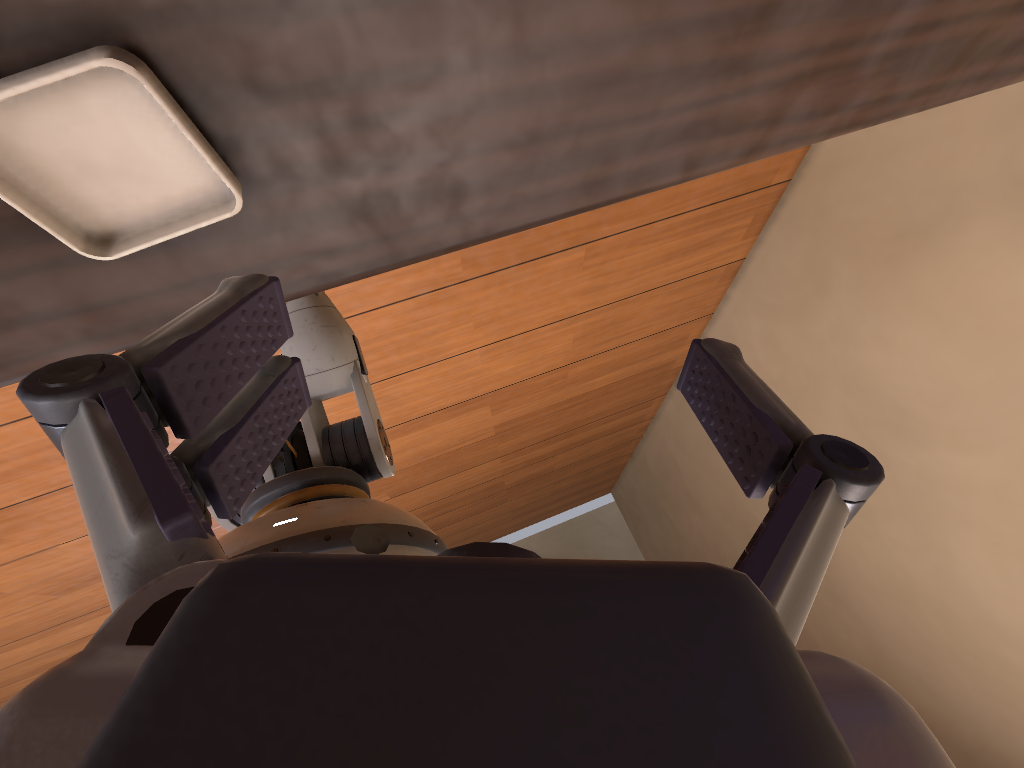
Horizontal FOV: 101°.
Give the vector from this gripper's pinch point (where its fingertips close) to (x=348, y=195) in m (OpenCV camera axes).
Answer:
(-0.082, -0.091, 0.092)

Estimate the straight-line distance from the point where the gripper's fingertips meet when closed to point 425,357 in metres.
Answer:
1.567

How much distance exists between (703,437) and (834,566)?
37.71 inches

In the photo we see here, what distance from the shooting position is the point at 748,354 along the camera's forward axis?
6.957 feet

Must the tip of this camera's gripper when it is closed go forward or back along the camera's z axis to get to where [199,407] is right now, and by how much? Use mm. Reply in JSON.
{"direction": "back", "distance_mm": 44}

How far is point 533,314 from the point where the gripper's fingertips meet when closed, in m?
1.581

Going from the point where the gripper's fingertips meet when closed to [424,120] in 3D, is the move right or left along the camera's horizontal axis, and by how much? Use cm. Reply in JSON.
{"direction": "left", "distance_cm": 3.8}

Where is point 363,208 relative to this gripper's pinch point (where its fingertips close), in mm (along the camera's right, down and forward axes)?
(-77, -88, 101)

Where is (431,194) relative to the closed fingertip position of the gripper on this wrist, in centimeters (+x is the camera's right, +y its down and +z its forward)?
(-4.1, -9.9, 10.9)

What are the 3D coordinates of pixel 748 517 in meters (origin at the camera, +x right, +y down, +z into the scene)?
(1.459, 0.824, 2.602)

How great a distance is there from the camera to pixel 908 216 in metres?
1.270

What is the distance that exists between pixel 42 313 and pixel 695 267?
198.1cm

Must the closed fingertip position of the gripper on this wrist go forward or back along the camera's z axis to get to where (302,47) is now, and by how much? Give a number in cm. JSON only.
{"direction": "forward", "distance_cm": 3.7}

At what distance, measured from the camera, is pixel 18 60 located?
145 mm

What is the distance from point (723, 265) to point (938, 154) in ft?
2.579

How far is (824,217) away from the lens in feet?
4.972

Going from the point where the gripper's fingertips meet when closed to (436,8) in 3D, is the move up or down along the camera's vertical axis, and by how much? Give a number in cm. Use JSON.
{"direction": "up", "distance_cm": 14.6}

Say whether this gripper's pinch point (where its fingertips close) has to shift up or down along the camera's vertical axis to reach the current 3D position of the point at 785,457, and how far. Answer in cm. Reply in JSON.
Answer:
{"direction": "down", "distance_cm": 2.6}

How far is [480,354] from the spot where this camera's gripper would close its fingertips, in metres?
1.657

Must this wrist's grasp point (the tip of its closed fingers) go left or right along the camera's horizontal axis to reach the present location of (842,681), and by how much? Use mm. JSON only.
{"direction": "right", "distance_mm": 36}
